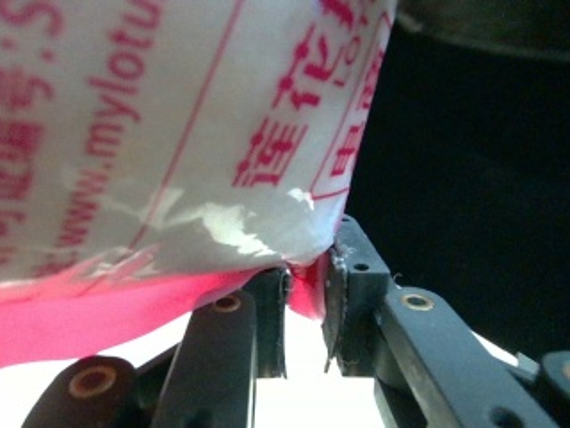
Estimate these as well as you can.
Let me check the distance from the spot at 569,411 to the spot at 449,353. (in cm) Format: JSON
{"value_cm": 1.6}
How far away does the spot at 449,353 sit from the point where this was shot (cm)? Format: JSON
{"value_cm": 6.3}
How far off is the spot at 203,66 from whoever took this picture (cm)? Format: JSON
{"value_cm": 4.6}
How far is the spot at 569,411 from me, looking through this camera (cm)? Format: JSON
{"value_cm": 5.6}
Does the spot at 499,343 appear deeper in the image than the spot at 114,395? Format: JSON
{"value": true}
